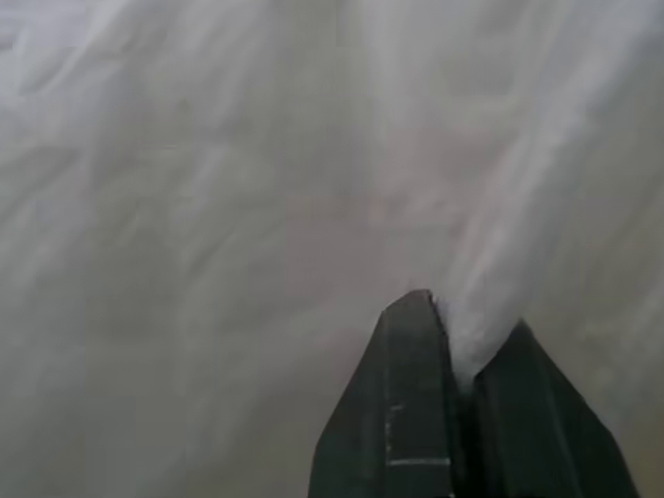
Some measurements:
Less than 2 inches between the lens and pixel (439, 320)?
no

I'd like the distance from the camera to pixel (578, 408). [inches] Roughly is fine. Tell me briefly.
Close to 3 inches.

what is distance of pixel (621, 347) to the camera
[inches] Roughly is fine. Tell me briefly.
4 inches, roughly.

Let me know whether pixel (328, 484) is farther from the camera than 5 inches.
no

